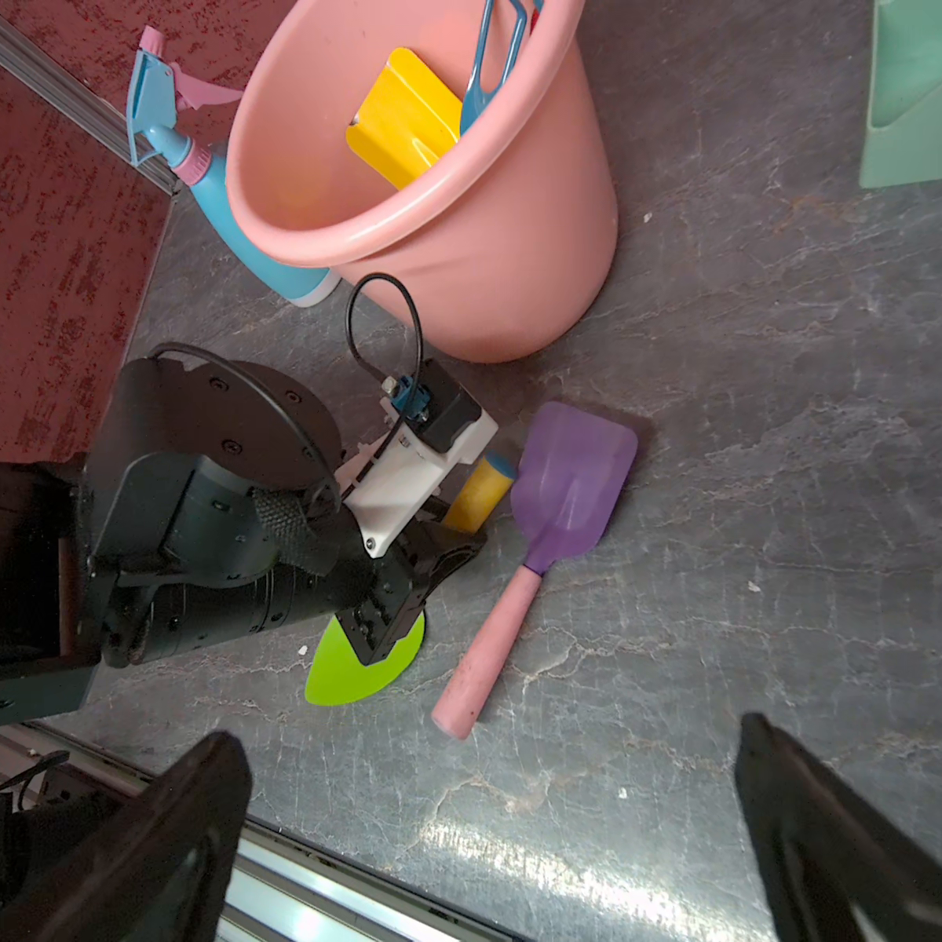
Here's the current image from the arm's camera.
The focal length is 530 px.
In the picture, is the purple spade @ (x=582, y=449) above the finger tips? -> Yes
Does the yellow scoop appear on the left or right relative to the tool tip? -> Left
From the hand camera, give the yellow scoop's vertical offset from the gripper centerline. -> 117 mm up
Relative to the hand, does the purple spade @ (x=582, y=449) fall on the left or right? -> Right
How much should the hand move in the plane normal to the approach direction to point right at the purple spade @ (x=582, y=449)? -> 59 mm right / 55 mm down
